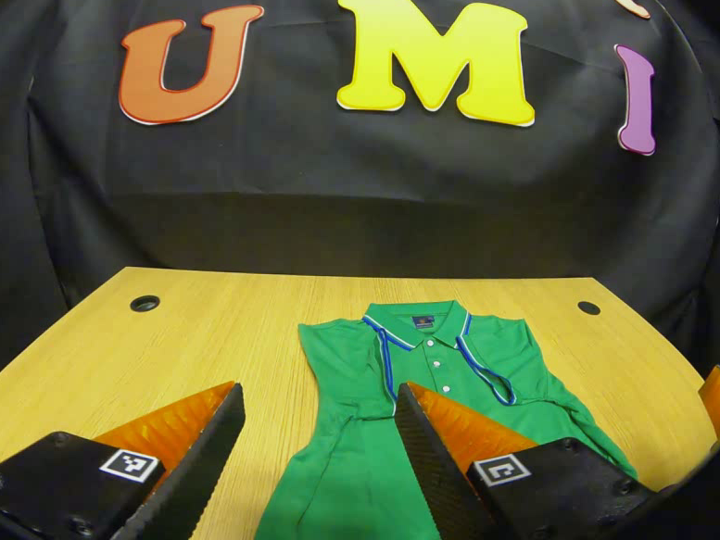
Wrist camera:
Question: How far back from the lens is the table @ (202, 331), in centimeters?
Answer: About 41 centimeters from the camera.

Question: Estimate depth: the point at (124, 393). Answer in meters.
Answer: About 0.26 meters from the camera.

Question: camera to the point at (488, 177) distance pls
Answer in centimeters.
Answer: I'd say 47 centimeters.

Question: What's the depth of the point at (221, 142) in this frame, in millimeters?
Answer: Roughly 429 millimeters from the viewpoint.

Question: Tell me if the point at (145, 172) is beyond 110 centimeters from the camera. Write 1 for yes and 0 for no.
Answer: 0

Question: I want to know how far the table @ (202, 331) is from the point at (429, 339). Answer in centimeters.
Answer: About 34 centimeters, straight-line.

